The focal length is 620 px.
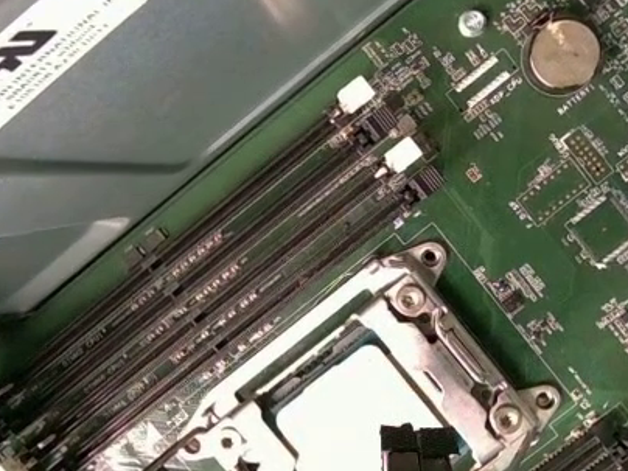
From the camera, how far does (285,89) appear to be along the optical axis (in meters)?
0.178

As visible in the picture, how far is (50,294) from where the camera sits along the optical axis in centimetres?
20.1

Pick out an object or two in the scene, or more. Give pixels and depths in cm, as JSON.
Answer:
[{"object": "cover", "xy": [428, 328], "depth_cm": 18.0}, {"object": "cpu", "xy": [333, 414], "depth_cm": 18.3}]

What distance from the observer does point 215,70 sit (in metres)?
0.126

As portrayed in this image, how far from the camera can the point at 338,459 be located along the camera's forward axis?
185 mm

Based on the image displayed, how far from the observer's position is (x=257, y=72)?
0.486 feet

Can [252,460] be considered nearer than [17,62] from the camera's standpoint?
No

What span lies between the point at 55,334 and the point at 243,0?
135 mm

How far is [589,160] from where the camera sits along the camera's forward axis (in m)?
0.173

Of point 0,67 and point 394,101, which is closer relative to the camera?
point 0,67

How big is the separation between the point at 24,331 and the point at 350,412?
10.4 centimetres

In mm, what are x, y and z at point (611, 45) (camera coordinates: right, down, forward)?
(87, -55, 169)

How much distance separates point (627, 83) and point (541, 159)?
1.32 inches

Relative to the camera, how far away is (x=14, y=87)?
0.267 feet

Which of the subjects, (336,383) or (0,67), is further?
(336,383)

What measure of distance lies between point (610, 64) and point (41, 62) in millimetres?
153

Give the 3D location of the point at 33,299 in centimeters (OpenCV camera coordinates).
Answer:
(-8.6, 1.9, 20.0)

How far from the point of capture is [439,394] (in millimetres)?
180
